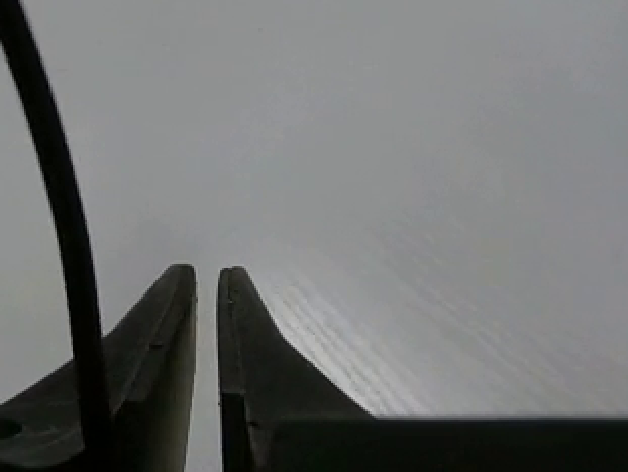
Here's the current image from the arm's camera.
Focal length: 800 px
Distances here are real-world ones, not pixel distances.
(1) Between point (122, 9) and point (580, 134), how far is it? Tell me briefly.
Solution: Around 24.4 cm, point to point.
(2) Point (122, 9) is how far from the camera? Tell me briefly.
Solution: Roughly 41.3 cm.
(3) depth of point (499, 55)
Tell me briefly.
Solution: Looks like 33.7 cm.
(4) i need the depth for point (592, 228)
Answer in a sentence.
Solution: It's roughly 29.0 cm from the lens.
(5) Estimate the distance between the camera and point (548, 176). Tell me briefly.
Solution: Maybe 30.4 cm.
(6) In this picture, how far from the camera is point (580, 134)? Answer in a sentence.
Solution: It's roughly 30.9 cm from the lens.
